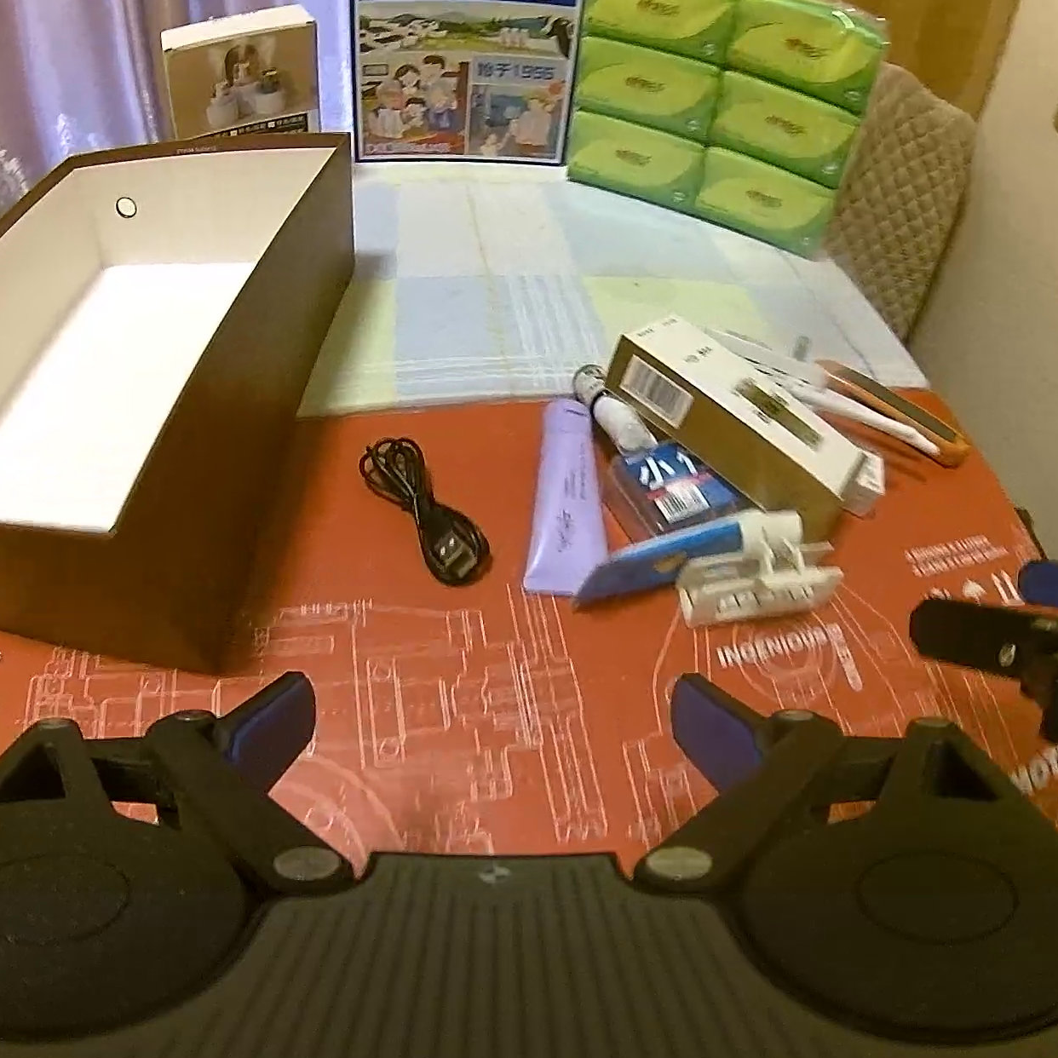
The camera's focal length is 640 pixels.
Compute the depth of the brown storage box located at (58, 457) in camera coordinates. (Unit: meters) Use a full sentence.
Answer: The distance between the lens and the brown storage box located at (58, 457) is 0.338 m.
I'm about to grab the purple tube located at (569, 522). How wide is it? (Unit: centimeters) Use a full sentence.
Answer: Edge to edge, the purple tube located at (569, 522) spans 3.4 cm.
